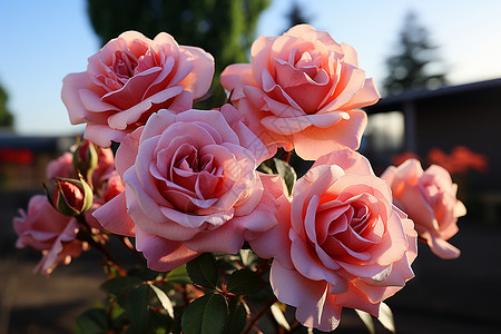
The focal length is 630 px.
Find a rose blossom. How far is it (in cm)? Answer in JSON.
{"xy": [192, 187], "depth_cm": 30.9}
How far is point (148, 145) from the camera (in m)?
0.31
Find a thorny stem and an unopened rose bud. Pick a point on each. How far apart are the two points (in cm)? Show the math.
Thorny stem: pixel (100, 247), depth ~ 41.0 cm
Unopened rose bud: pixel (86, 158), depth ~ 41.1 cm
Difference across the image ~ 5.8 cm
Depth difference = 41.1 - 41.0 = 0.1 cm
Straight-line distance = sqrt(difference across the image**2 + depth difference**2) = sqrt(5.8**2 + 0.1**2) = 5.8 cm
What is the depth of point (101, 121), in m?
0.36
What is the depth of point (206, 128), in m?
0.32
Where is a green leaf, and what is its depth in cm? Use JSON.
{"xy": [120, 285], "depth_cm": 39.9}
